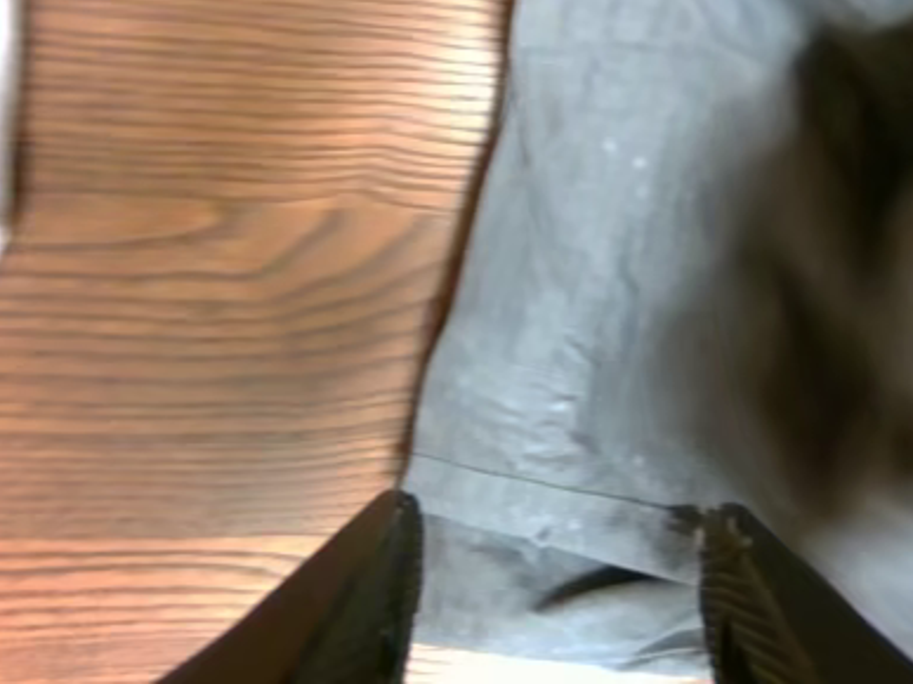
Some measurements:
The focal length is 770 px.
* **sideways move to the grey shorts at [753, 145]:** 7 centimetres right
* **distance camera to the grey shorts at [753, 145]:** 28 centimetres
